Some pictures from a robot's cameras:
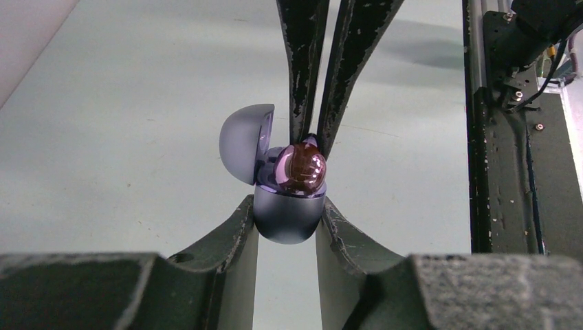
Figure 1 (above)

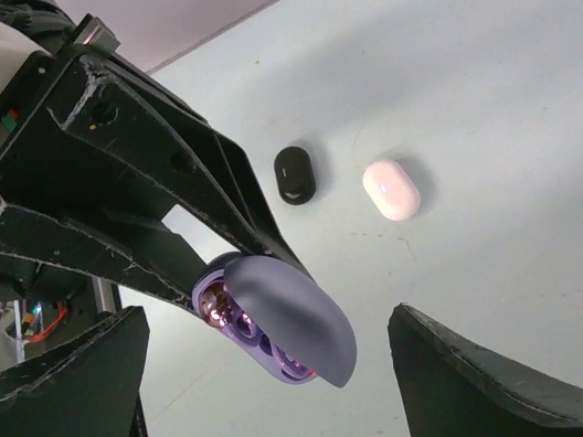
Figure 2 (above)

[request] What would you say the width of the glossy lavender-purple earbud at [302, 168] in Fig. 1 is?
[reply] roughly 1.9 centimeters
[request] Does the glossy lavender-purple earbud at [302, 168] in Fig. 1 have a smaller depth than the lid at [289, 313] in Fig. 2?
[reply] yes
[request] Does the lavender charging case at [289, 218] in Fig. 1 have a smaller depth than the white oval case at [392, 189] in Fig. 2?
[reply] yes
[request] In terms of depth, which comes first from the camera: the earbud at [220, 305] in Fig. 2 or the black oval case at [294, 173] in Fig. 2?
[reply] the earbud
